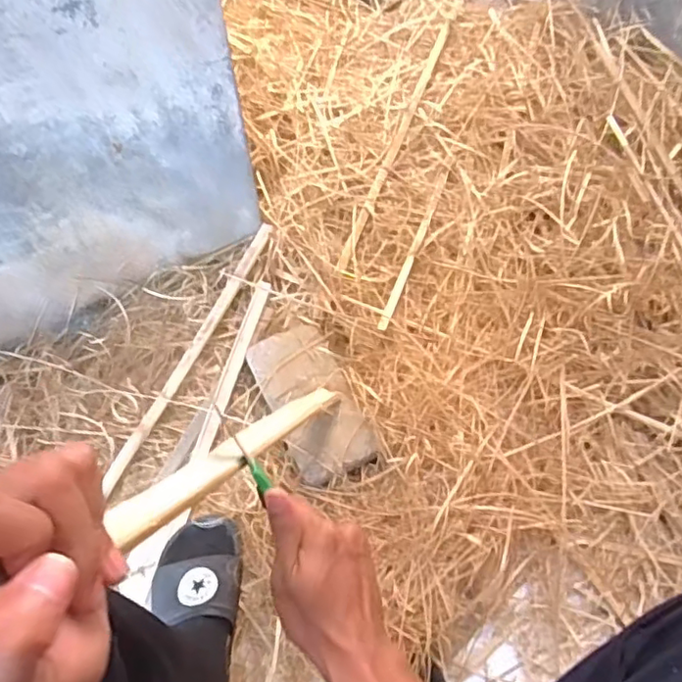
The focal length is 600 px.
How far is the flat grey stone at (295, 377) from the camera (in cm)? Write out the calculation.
Edge pixels: (277, 333), (347, 473)
Actual span ≈ 20.9 cm
Apparent span = √((347 - 277)² + (473 - 333)²) = 157 px
Distance from the camera = focal length · actual span / apparent span = 600 · 20.9 / 157 = 79.9 cm
